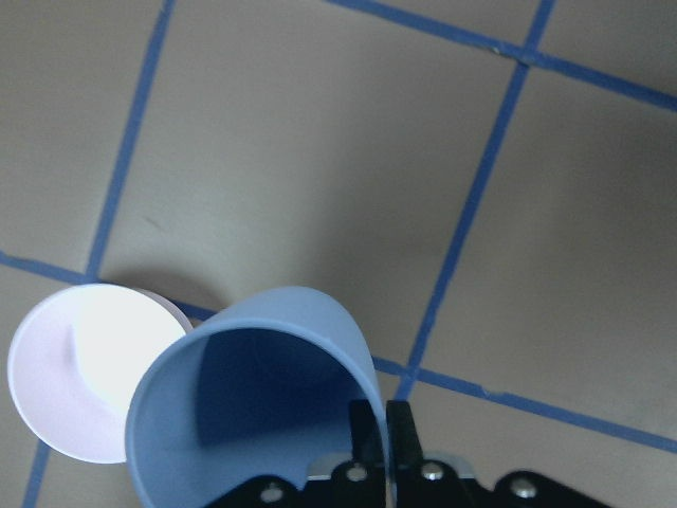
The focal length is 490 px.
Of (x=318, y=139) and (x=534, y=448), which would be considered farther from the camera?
(x=534, y=448)

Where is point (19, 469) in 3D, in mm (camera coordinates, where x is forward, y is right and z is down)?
(351, -231, 153)

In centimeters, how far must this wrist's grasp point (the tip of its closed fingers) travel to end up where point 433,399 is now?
19.5

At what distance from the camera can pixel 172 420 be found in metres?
0.18

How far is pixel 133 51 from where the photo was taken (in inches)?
12.56

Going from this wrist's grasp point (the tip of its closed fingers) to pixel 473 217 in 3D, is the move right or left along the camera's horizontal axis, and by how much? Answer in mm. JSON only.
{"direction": "right", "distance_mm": 76}

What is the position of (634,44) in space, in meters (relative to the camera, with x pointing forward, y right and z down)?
(0.317, 0.190, -0.137)

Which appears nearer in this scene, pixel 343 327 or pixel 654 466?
pixel 343 327

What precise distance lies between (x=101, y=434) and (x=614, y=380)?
0.35m

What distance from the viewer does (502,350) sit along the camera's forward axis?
340mm

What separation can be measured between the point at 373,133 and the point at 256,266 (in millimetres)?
119

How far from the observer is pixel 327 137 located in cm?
32.5

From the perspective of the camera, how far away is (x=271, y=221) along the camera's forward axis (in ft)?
1.09

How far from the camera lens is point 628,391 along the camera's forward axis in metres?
0.34

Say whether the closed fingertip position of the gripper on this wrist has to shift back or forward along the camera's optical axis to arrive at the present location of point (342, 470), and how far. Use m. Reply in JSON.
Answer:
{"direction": "back", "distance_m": 0.046}

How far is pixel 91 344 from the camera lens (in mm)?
337

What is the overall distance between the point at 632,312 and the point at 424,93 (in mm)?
206

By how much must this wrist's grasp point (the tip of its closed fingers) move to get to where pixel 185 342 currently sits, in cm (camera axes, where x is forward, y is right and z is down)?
(-0.7, -6.1, -3.1)

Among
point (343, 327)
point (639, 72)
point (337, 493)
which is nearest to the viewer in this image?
point (337, 493)

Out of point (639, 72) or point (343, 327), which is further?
point (639, 72)

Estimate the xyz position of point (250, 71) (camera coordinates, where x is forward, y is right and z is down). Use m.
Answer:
(0.320, -0.059, -0.120)

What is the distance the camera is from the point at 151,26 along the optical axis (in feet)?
1.04

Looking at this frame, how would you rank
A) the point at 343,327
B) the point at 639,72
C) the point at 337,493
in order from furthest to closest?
the point at 639,72 > the point at 343,327 > the point at 337,493

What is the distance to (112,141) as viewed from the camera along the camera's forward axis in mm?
325

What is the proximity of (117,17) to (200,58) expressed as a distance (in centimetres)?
5.9

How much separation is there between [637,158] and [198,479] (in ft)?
1.06

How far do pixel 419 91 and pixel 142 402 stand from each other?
25.2cm
